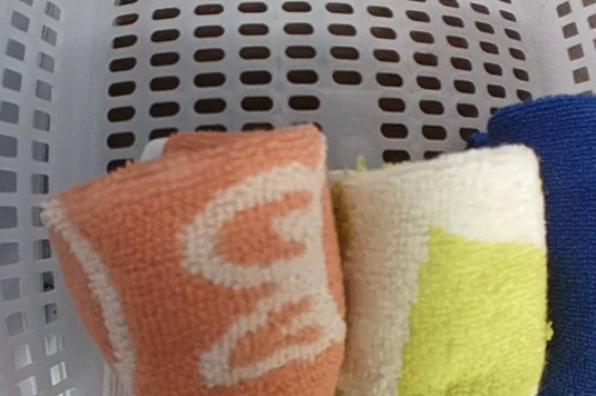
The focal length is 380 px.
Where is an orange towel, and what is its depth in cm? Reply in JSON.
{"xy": [197, 253], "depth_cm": 5.8}
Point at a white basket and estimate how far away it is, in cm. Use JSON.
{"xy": [37, 75], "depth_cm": 10.5}
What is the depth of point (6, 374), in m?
0.096
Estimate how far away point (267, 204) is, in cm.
5.9
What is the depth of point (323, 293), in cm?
6.6
